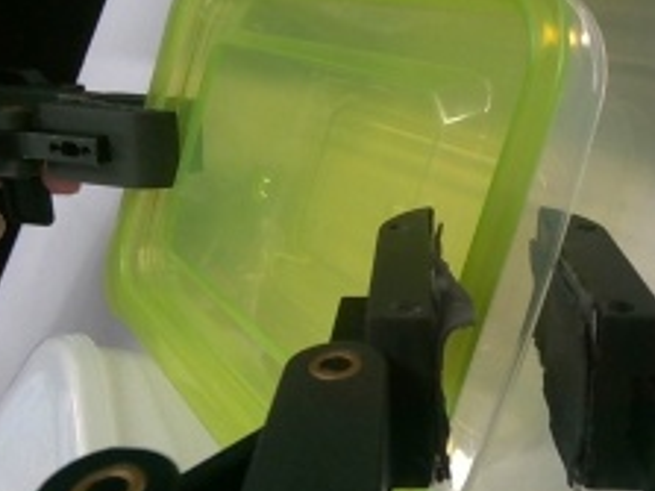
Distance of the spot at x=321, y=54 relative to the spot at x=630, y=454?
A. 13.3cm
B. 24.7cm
A
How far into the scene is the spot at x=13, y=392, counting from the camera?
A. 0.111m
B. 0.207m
B
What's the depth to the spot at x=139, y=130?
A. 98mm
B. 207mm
B
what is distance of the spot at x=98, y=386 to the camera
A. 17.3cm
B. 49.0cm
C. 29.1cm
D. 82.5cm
A
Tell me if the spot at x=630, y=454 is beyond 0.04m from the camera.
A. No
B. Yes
B
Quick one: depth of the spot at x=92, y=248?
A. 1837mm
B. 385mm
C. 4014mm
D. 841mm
B
